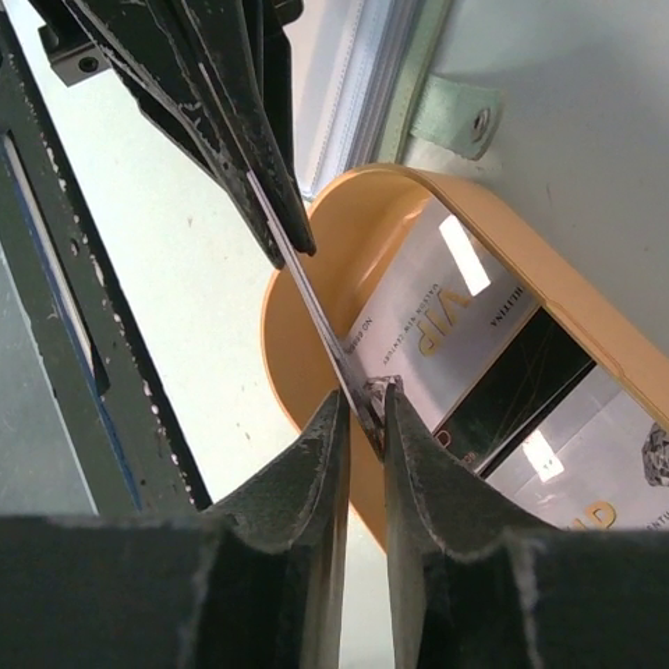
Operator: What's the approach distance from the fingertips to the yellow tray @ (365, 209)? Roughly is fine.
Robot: 84 mm ahead.
